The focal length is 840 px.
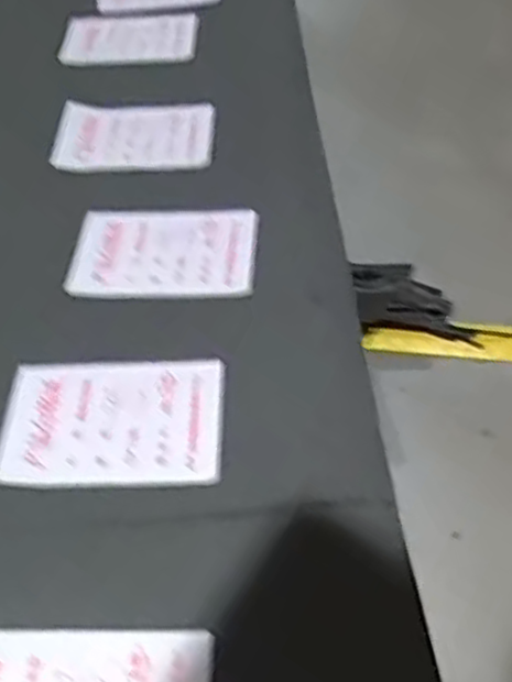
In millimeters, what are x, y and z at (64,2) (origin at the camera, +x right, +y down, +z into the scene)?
(-181, -320, 802)

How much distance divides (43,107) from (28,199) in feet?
0.30

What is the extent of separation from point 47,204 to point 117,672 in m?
0.61

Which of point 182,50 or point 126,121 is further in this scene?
point 182,50

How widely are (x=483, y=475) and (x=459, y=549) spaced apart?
0.418 feet

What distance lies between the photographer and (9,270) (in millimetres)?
853

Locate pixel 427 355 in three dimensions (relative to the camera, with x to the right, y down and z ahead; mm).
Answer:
(327, 29, 1609)

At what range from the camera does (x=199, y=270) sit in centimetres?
48.8

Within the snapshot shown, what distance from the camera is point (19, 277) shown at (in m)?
0.85

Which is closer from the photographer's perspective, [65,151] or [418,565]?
[65,151]

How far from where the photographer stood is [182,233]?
1.675 feet

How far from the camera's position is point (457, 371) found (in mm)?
1550

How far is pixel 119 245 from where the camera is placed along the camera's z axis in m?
0.51

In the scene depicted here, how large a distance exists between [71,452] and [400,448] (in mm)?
1115

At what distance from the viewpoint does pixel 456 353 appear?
1.61 metres

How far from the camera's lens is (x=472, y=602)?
1.27 m

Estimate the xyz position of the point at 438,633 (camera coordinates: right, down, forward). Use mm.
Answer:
(272, 435, 1245)

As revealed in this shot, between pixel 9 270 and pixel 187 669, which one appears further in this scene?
pixel 9 270

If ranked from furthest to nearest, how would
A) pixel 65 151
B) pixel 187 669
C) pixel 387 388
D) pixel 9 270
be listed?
pixel 387 388 > pixel 9 270 > pixel 65 151 > pixel 187 669

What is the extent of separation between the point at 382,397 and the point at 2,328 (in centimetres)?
81.3

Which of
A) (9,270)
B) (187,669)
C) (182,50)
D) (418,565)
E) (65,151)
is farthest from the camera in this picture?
(418,565)

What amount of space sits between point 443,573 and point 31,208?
2.745 ft

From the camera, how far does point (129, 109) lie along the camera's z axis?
23.92 inches
